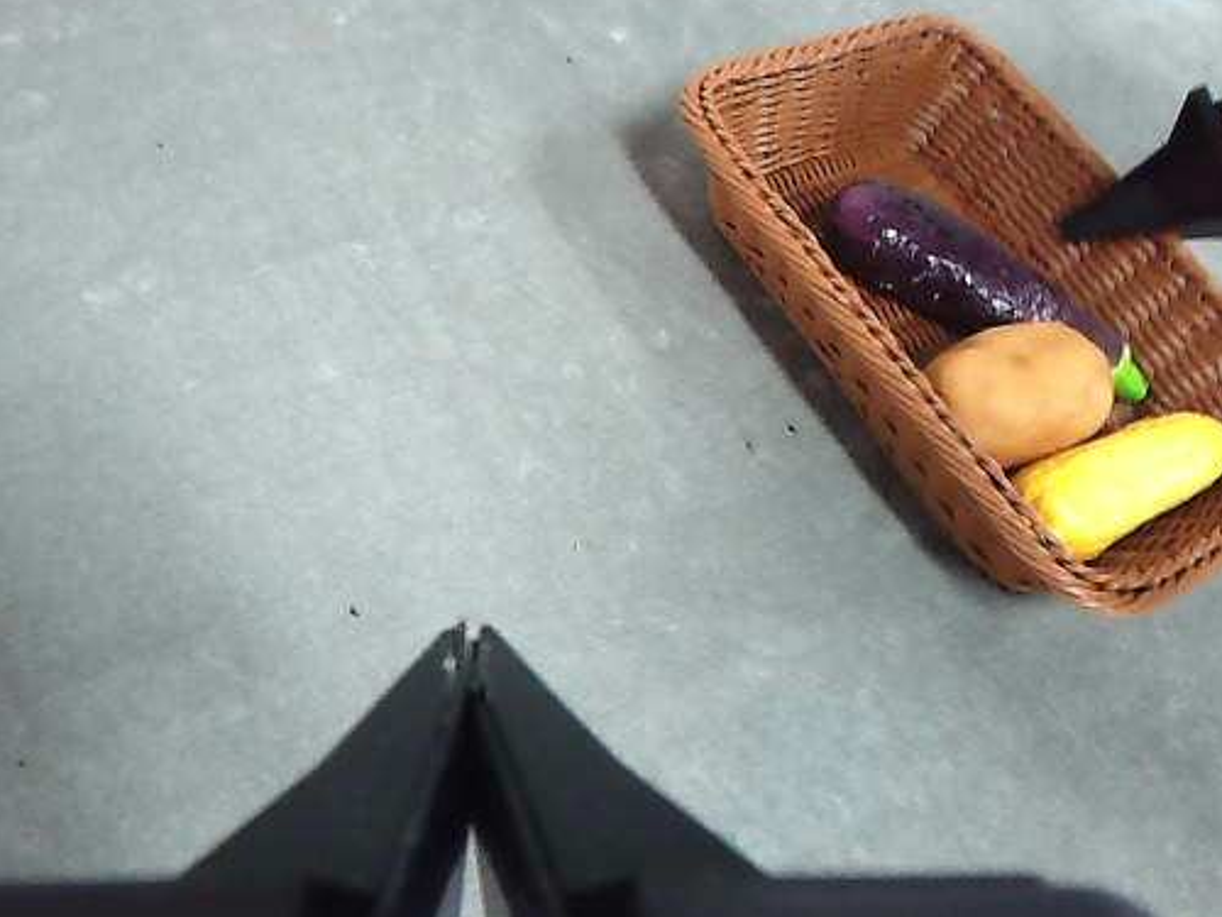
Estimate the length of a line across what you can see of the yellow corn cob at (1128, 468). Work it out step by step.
Real size ≈ 3.6 cm
Endpoints: (1107, 433), (1157, 514)
Size in pixels = √((1157 − 1107)² + (514 − 433)²) = 95 px
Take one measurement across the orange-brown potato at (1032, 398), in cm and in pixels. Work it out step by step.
Real size ≈ 5.7 cm
Endpoints: (996, 325), (1059, 452)
Size in pixels = √((1059 − 996)² + (452 − 325)²) = 142 px
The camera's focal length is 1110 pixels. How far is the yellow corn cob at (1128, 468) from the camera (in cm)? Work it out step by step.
Distance from the camera = focal length × real size / size in pixels = 1110 × 3.6 / 95 = 42.1 cm
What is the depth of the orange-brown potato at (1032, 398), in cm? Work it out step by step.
Distance from the camera = focal length × real size / size in pixels = 1110 × 5.7 / 142 = 44.6 cm
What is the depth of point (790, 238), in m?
0.461
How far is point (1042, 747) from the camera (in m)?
0.432
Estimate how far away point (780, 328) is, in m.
0.519
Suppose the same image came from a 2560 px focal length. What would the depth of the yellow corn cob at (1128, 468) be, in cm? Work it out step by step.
Distance from the camera = focal length × real size / size in pixels = 2560 × 3.6 / 95 = 97.0 cm
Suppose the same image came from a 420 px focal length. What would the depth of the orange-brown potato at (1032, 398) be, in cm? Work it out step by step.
Distance from the camera = focal length × real size / size in pixels = 420 × 5.7 / 142 = 16.9 cm
